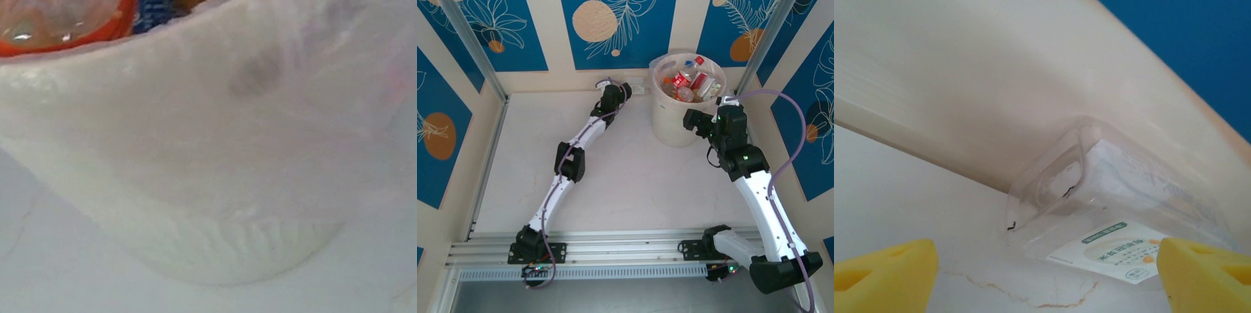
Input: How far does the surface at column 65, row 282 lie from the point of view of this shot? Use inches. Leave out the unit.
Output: 17.7
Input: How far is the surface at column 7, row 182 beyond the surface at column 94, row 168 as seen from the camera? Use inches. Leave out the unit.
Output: 11.5
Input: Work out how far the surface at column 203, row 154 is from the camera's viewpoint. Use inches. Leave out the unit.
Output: 8.0
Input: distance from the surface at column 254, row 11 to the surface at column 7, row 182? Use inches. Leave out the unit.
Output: 15.9
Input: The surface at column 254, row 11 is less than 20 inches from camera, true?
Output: Yes
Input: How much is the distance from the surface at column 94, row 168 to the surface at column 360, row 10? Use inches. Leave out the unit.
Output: 4.3
